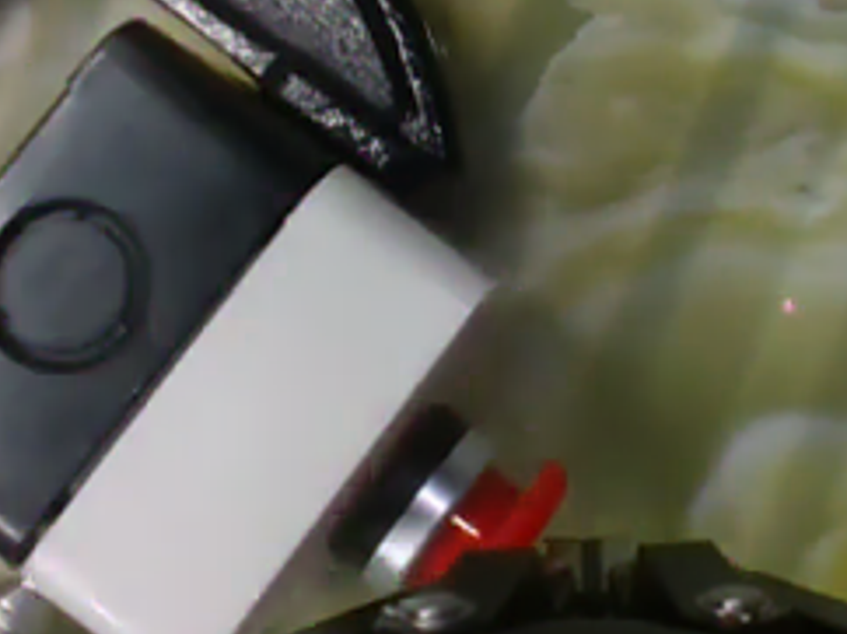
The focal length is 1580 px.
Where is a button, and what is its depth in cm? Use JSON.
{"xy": [61, 264], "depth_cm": 22.6}
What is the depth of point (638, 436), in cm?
29.1
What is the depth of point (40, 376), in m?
0.22
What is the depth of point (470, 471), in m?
0.24
